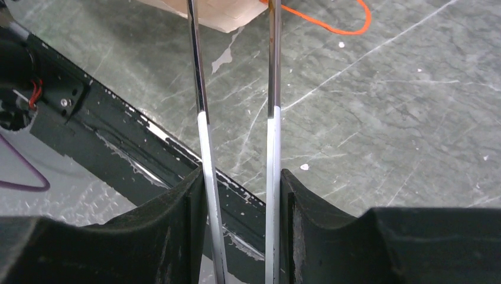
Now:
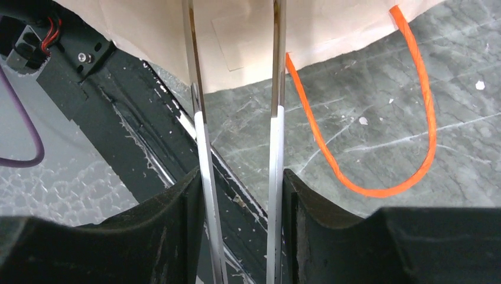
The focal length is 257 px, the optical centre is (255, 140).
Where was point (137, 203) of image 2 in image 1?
[134, 205]
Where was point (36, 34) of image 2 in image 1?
[23, 96]
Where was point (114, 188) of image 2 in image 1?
[112, 199]
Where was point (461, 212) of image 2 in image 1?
on the gripper
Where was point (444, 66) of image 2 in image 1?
[315, 38]
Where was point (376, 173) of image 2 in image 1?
[298, 123]
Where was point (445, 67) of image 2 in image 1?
[316, 39]
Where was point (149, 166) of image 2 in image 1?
[135, 171]
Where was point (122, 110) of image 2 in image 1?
[103, 134]
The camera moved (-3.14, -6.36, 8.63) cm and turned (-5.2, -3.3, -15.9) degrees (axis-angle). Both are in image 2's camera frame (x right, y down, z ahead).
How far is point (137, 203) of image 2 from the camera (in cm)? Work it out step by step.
Same point in image 1: (134, 205)
Lens distortion: small
Without the rotation = (134, 205) rotated by (5.2, 3.3, 15.9) degrees = (143, 148)
Parallax in y = 148 − 203 = -55 px
Pixels from centre = 148 − 140 = 8 px
Depth = (focal length × move down − pixels from centre × move ahead) ÷ parallax = (257 × (-6.36) − 8 × 8.63) ÷ (-55) = (-1634.52 − 69.04) ÷ (-55) = -1703.56 ÷ (-55) = 31.0 cm
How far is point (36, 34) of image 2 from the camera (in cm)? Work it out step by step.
Same point in image 1: (23, 96)
Lens distortion: small
Without the rotation = (23, 96) rotated by (5.2, 3.3, 15.9) degrees = (65, 15)
Parallax in x = 65 − 36 = 29 px
Pixels from centre = 65 − 255 = -190 px
Depth = (focal length × move right − pixels from centre × move ahead) ÷ parallax = (257 × (-3.14) − (-190) × 8.63) ÷ 29 = (-806.98 − (-1639.7)) ÷ 29 = 832.72 ÷ 29 = 28.7 cm
